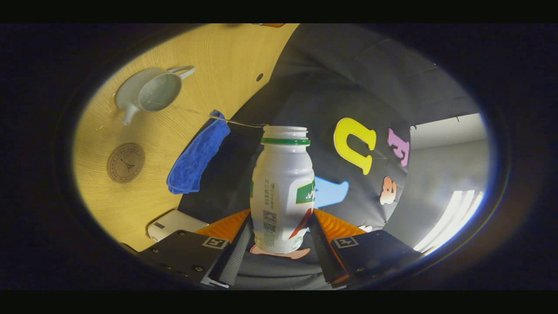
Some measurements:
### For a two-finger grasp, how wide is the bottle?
My estimate is 5.2 cm.

